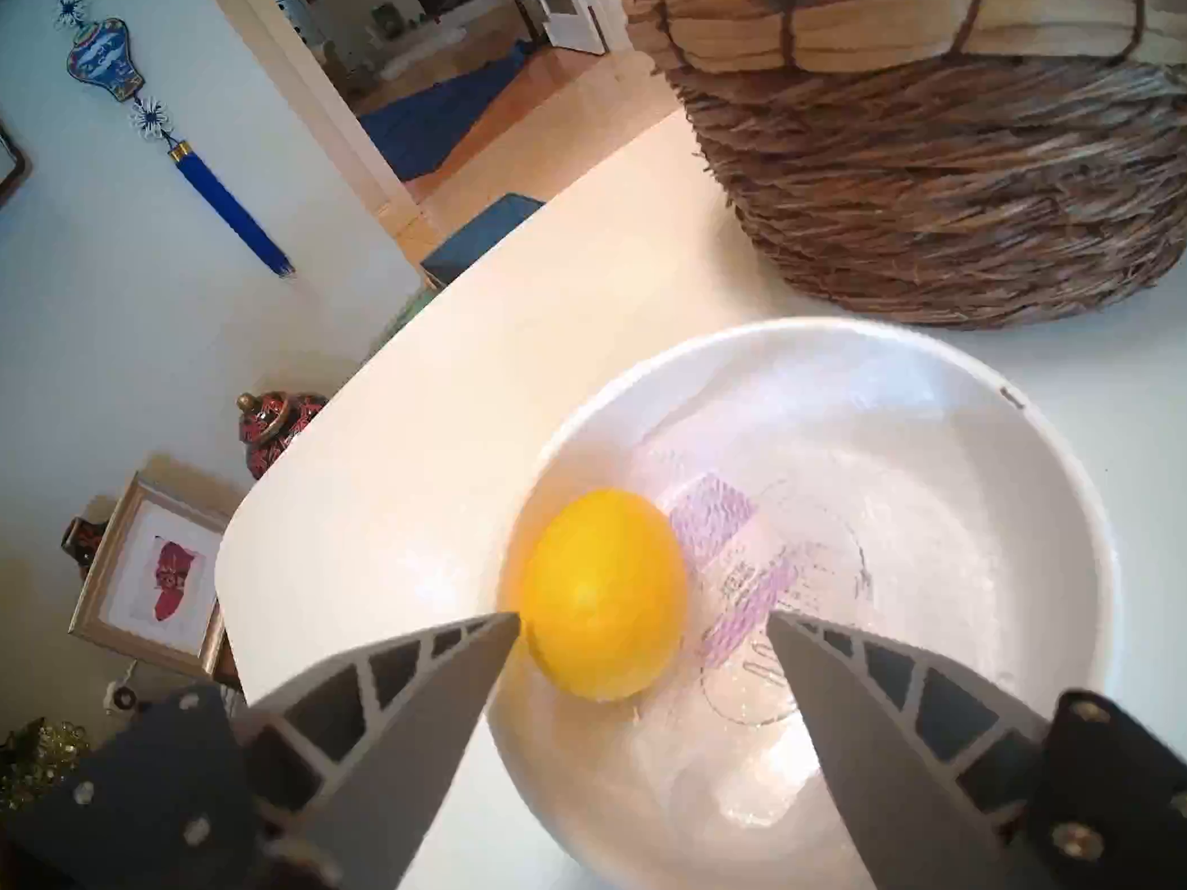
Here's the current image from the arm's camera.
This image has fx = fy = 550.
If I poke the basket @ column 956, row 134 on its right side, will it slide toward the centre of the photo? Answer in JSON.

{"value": "yes"}

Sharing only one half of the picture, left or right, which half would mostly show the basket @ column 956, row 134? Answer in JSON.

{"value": "right"}

